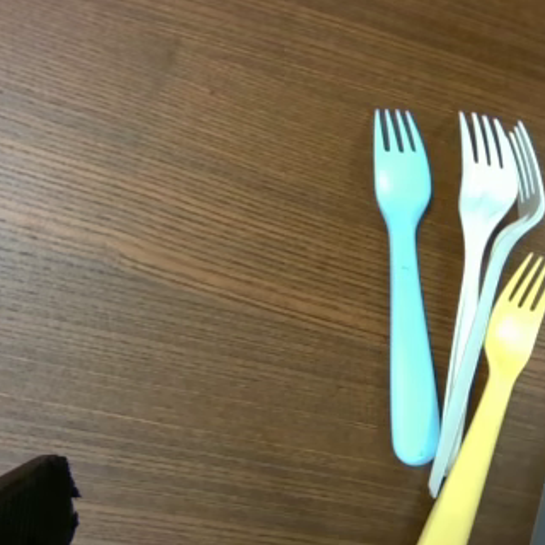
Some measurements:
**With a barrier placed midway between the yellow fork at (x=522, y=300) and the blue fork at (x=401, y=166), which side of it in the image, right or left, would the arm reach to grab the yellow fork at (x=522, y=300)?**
right

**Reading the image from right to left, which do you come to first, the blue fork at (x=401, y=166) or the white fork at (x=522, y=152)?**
the white fork

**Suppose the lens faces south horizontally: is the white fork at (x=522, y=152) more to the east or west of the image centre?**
west

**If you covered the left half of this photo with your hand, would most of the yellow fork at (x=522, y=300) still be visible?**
yes

